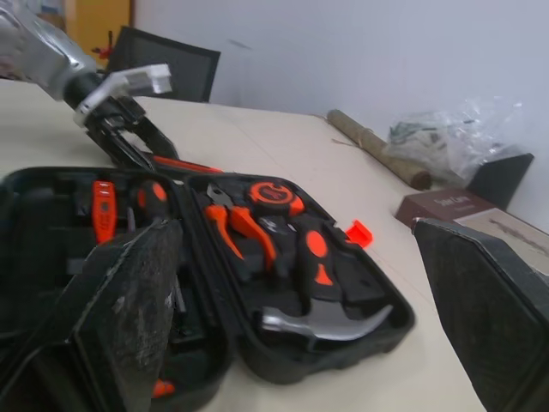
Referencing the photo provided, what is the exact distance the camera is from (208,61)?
45.69 inches

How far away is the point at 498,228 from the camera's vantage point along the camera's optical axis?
0.44 meters

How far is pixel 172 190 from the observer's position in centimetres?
33.0

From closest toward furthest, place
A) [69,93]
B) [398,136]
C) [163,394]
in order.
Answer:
[163,394] < [69,93] < [398,136]

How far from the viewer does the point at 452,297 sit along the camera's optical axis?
3.09 inches

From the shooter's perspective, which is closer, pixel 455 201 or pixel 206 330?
pixel 206 330

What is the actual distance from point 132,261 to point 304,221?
0.27 meters

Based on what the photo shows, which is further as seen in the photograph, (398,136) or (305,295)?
(398,136)

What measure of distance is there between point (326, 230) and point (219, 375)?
0.636ft

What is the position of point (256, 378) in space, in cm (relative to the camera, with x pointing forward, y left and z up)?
(20.8, 1.1, -10.8)

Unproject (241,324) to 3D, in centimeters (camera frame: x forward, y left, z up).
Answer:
(20.7, 2.0, -7.3)

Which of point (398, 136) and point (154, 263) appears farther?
point (398, 136)

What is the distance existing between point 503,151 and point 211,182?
17.33 inches

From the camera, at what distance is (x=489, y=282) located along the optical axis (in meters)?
0.07

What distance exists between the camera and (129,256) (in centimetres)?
6.7

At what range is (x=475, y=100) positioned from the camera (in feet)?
2.00

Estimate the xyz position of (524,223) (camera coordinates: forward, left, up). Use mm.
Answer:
(483, -367, -24)

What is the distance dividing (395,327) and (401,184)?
0.41m

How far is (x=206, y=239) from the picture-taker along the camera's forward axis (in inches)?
10.89

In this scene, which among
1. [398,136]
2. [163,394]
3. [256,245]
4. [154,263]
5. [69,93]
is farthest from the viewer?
[398,136]

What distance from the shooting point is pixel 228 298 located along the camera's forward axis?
0.23m

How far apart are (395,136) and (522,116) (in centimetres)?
20.0

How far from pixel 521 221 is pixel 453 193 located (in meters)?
0.10
